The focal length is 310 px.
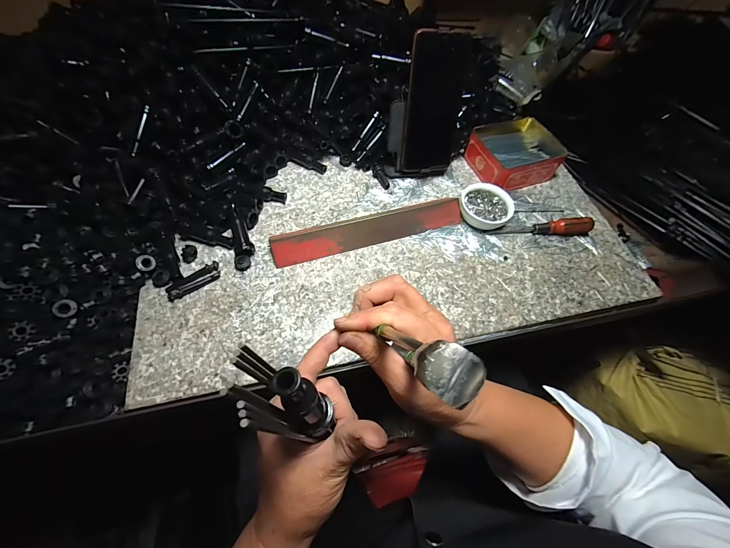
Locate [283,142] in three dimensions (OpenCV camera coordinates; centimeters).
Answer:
(-12.2, -19.6, 46.8)

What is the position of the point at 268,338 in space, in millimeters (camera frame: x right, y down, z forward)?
(-105, 71, 343)

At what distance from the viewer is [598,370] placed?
1.980 ft

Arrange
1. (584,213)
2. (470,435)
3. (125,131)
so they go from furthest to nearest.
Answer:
(584,213) > (125,131) > (470,435)

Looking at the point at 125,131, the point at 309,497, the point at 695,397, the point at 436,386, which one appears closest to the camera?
the point at 436,386

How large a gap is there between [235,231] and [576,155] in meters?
0.591

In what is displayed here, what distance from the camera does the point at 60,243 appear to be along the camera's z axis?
338 mm

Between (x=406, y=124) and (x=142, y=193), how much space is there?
0.351 m

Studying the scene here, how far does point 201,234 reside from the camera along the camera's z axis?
15.76 inches

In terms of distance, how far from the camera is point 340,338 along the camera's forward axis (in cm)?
22.2

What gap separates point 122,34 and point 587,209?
2.368 feet

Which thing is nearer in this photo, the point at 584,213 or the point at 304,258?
the point at 304,258

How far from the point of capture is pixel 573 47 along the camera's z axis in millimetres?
572

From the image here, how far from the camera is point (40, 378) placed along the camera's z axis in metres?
0.303

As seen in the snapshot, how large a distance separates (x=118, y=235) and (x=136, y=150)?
0.115 m

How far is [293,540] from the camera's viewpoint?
19.6 cm

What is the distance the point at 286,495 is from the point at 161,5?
0.633 meters

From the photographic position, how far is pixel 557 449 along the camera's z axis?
25.8 centimetres

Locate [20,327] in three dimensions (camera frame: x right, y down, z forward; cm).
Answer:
(-32.9, 5.1, 30.0)

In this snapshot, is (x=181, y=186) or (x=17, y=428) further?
(x=181, y=186)

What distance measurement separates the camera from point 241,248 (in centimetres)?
37.9

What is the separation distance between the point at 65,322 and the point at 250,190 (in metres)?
0.249

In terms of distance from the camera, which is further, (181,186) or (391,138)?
(391,138)
